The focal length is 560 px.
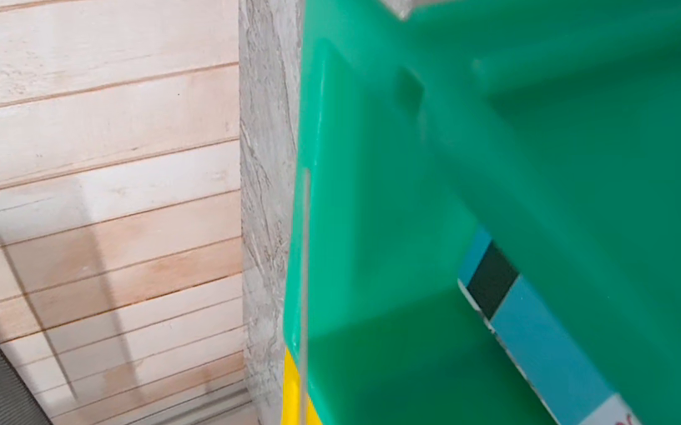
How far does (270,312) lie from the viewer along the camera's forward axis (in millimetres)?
557

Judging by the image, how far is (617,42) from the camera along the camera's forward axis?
89 mm

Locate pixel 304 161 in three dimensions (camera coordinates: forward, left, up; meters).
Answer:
(0.129, 0.009, 0.011)

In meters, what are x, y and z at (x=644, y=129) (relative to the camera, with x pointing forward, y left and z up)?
(0.084, -0.043, 0.011)

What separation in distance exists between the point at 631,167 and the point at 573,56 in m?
0.017

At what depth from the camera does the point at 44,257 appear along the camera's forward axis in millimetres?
513

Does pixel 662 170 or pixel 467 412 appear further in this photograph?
pixel 467 412

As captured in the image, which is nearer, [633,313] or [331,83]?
[633,313]

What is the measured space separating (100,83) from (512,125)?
406mm

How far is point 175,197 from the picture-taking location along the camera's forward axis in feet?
1.744

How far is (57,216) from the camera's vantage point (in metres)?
0.485

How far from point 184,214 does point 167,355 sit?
0.806 feet

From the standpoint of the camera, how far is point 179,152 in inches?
19.50

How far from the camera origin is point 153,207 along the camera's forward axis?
52.8 cm

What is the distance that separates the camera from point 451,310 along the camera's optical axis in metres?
0.187

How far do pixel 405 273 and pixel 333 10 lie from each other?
9.3 cm

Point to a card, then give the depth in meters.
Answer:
(549,357), 0.157 meters

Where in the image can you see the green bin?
(576, 13)

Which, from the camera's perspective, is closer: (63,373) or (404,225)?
(404,225)
